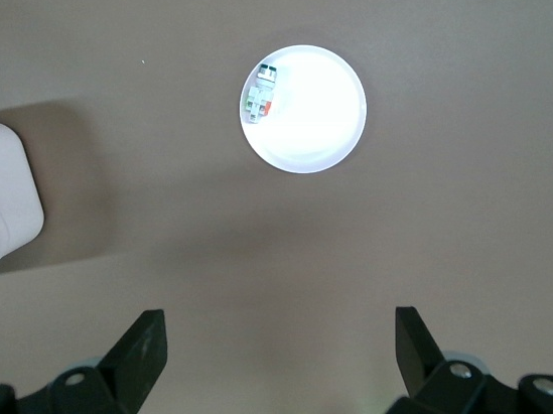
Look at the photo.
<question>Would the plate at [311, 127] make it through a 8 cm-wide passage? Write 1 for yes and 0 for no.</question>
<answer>0</answer>
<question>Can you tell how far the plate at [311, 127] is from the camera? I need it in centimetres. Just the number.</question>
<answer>58.6</answer>
